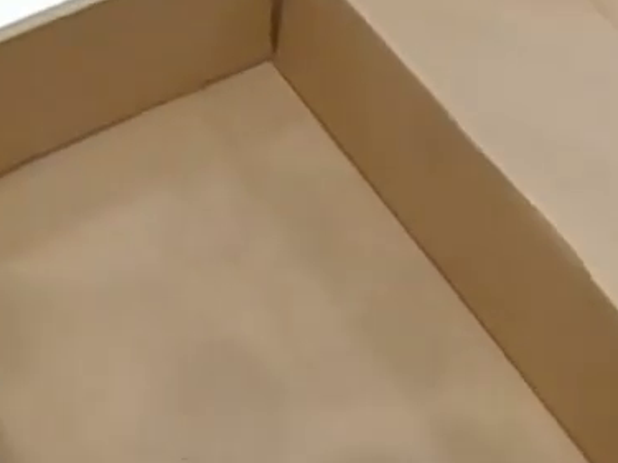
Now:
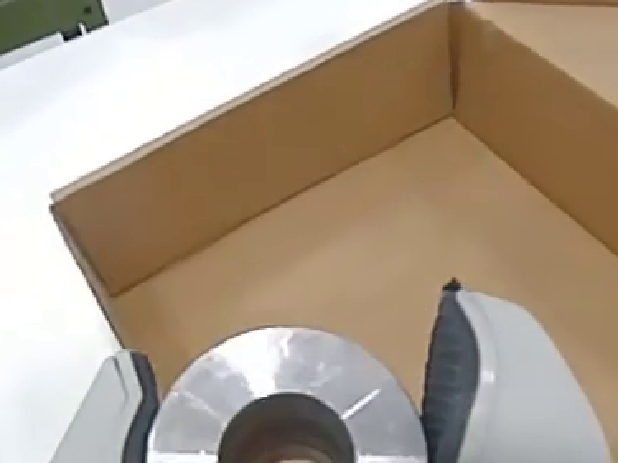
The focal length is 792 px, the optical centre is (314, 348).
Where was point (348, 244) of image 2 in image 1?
[139, 204]
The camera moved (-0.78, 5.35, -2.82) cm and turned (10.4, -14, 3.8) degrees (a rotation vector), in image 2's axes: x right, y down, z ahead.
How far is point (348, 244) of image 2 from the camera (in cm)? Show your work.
Same point in image 1: (139, 204)
Lens distortion: small
With the camera's turn undone = (139, 204) rotated by (-10.4, 14, -3.8) degrees = (333, 357)
Disparity in y = 357 − 244 = 113 px
Pixels from centre = 357 − 348 = 9 px
Depth = (focal length × move down − pixels from centre × move ahead) ÷ disparity = (792 × 5.35 − 9 × (-2.82)) ÷ 113 = (4237.2 − (-25.38)) ÷ 113 = 4262.58 ÷ 113 = 37.7 cm
